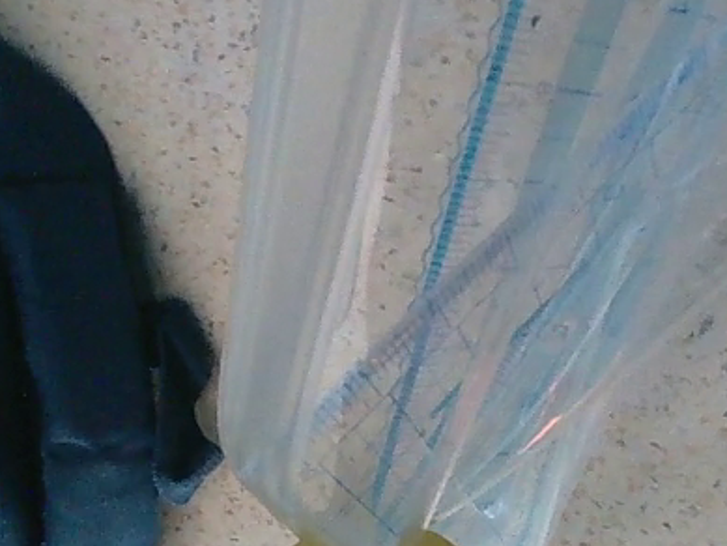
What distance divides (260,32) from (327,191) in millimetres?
52

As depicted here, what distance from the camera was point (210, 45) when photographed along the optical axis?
0.764ft

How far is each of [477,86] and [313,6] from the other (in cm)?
5.7

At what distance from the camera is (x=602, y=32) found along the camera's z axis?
0.163 meters

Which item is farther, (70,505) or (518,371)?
(70,505)

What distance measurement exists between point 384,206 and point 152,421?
0.346 ft

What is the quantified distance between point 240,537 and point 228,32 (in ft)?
0.563

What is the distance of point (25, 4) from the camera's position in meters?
0.286

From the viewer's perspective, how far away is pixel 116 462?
0.227 meters

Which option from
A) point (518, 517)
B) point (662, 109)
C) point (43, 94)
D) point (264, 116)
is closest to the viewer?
point (662, 109)

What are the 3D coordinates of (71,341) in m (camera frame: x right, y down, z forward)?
(-0.091, 0.021, 0.227)

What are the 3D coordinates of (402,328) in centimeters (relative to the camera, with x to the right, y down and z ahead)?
(1.1, 1.5, 20.0)

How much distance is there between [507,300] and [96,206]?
0.146m

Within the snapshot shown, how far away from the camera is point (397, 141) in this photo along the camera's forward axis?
198mm

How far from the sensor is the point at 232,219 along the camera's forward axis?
0.238 m

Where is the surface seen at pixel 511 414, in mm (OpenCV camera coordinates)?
(37, 35, 181)

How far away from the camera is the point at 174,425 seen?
0.785ft

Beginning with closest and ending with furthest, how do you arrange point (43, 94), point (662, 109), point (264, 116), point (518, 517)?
1. point (662, 109)
2. point (518, 517)
3. point (264, 116)
4. point (43, 94)

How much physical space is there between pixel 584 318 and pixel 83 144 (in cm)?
18.4

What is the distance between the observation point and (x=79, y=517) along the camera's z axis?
22.6cm

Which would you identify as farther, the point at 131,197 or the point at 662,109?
the point at 131,197

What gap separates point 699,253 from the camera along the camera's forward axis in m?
0.158
